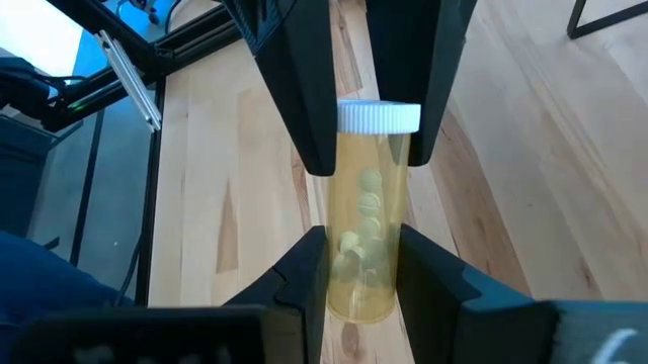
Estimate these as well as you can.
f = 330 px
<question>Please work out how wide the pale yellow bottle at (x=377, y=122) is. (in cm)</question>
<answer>2.1 centimetres</answer>
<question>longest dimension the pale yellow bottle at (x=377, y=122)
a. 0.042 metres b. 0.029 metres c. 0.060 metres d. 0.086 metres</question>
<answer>c</answer>
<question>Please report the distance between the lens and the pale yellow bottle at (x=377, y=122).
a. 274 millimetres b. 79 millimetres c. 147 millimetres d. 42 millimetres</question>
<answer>b</answer>
